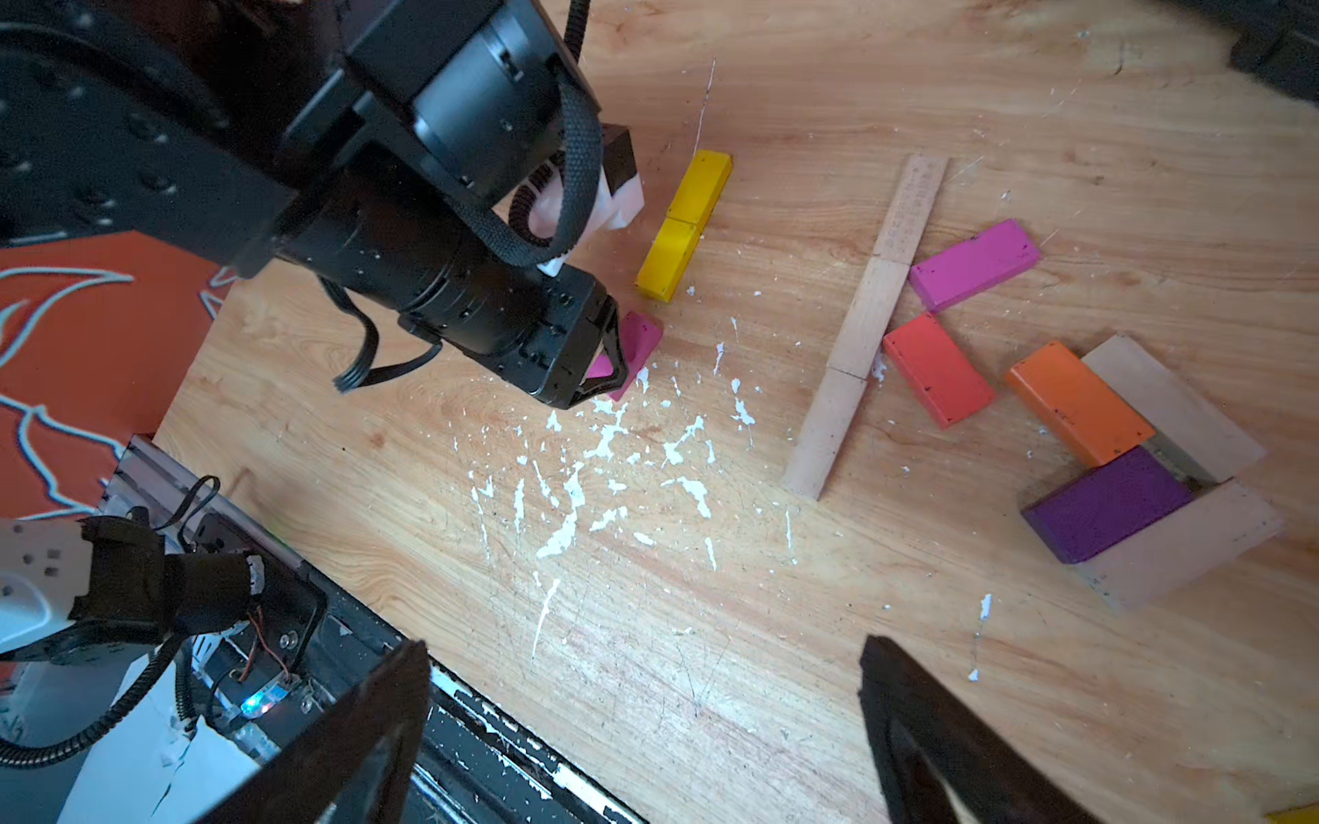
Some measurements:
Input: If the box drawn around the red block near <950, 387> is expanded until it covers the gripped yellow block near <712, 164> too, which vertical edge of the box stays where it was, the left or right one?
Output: right
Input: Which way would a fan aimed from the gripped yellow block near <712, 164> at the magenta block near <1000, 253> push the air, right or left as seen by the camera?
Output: right
